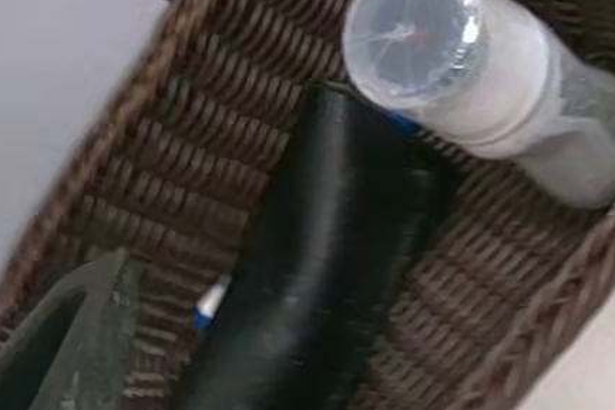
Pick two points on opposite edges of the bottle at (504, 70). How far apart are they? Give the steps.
Actual size ≈ 3.9 cm
Endpoints: (453, 143), (540, 20)
Apparent size = √((540 - 453)² + (143 - 20)²) = 151 px
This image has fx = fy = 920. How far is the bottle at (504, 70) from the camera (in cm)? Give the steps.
Depth = focal length · actual size / apparent size = 920 · 3.9 / 151 = 23.8 cm
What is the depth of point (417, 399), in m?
0.38
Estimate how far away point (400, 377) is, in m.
0.39
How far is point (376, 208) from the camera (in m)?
0.36
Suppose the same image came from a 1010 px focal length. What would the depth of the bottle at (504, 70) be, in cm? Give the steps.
Depth = focal length · actual size / apparent size = 1010 · 3.9 / 151 = 26.1 cm
